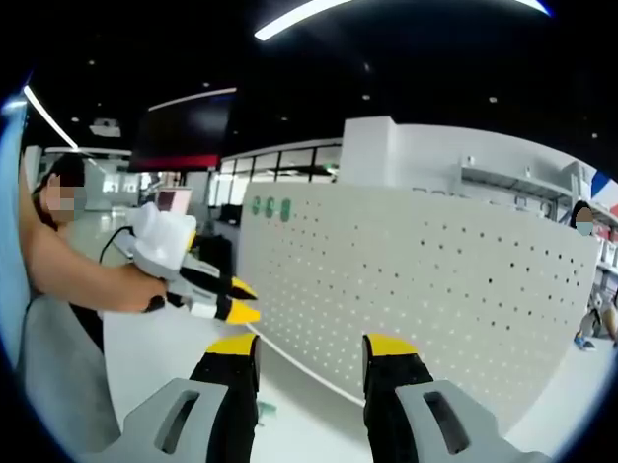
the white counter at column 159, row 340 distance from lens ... 13.2 inches.
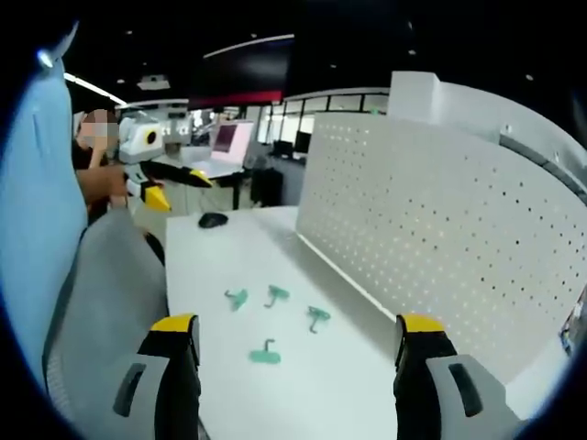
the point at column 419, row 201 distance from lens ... 10.9 inches.
